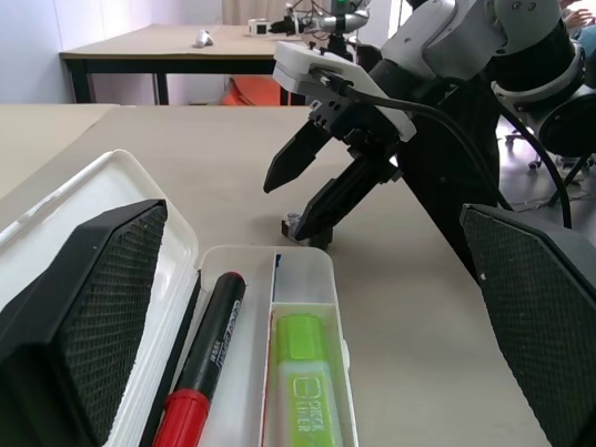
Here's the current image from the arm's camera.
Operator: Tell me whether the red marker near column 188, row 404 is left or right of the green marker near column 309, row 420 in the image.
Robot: Left
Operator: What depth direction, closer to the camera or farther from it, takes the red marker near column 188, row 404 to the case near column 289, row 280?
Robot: Farther
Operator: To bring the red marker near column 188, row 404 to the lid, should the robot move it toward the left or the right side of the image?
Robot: Right
